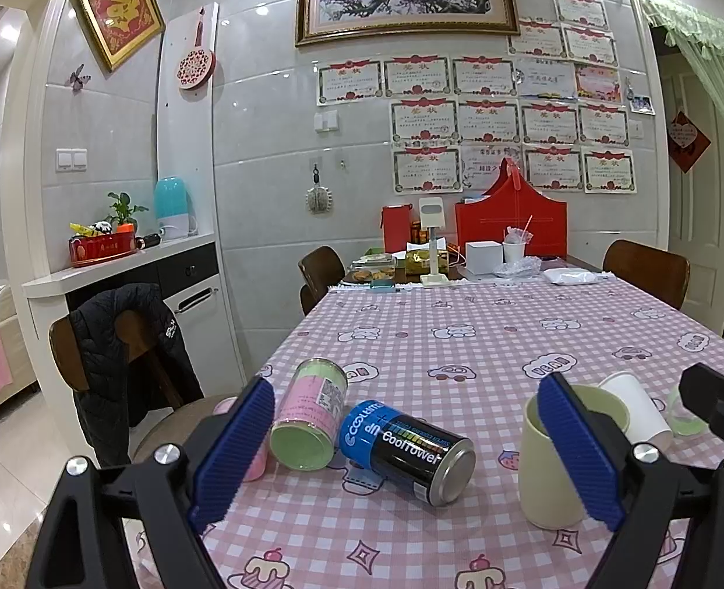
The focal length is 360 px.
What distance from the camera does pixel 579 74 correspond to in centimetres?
113.6

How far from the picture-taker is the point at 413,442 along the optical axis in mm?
273

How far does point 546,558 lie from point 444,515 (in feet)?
0.318

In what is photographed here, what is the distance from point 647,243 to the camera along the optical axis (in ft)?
4.206

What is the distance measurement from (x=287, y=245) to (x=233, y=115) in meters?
0.671

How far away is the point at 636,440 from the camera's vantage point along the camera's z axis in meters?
0.232

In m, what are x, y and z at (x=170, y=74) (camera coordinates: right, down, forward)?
(-1.014, -1.079, 1.381)

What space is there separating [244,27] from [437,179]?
1210 millimetres

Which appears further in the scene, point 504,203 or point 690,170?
point 690,170

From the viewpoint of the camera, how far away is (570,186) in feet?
4.236

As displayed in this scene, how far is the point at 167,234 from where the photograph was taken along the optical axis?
56.46 inches

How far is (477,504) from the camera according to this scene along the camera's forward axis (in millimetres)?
262

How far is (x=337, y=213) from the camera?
1.487m

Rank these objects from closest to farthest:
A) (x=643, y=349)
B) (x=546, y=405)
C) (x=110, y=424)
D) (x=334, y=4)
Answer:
1. (x=546, y=405)
2. (x=643, y=349)
3. (x=110, y=424)
4. (x=334, y=4)

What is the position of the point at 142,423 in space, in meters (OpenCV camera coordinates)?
(-0.727, 0.421, 0.963)

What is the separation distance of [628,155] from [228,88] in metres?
1.875

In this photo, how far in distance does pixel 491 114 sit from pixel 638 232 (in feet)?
2.888

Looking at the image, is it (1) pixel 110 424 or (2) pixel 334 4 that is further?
(2) pixel 334 4

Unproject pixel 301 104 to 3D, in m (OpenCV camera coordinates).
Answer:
(-0.281, -0.811, 1.381)

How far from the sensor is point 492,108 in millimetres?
1263

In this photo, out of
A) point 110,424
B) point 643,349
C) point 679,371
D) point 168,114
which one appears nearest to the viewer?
point 679,371

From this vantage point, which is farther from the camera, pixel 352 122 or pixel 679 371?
pixel 352 122

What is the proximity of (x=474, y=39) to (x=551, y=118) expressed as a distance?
18.59 inches
